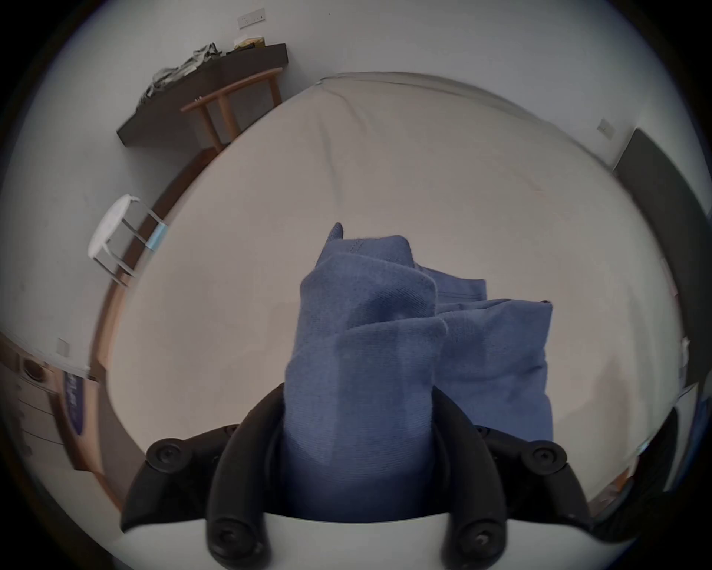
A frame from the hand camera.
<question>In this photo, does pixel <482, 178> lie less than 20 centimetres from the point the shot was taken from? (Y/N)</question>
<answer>N.</answer>
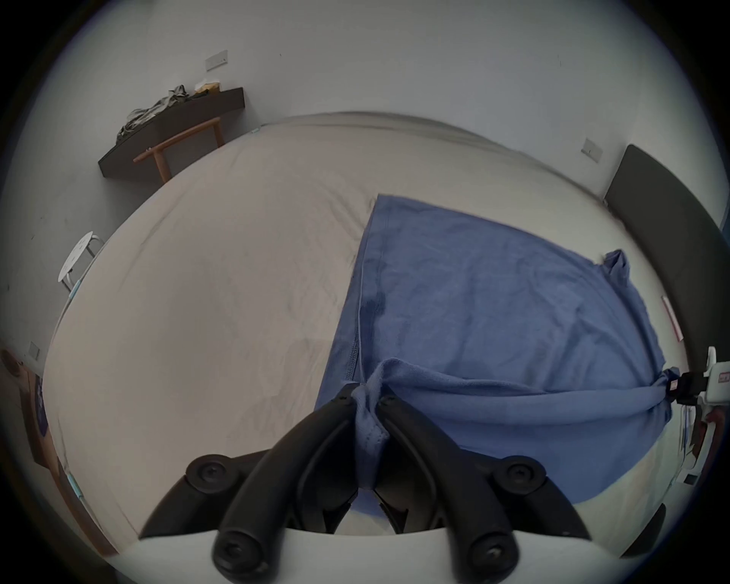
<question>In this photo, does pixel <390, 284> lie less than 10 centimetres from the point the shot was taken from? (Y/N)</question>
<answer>N.</answer>
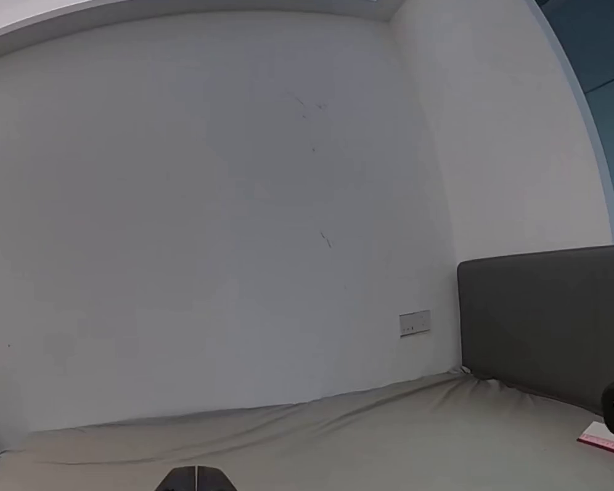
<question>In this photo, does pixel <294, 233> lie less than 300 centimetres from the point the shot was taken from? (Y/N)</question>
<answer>Y.</answer>
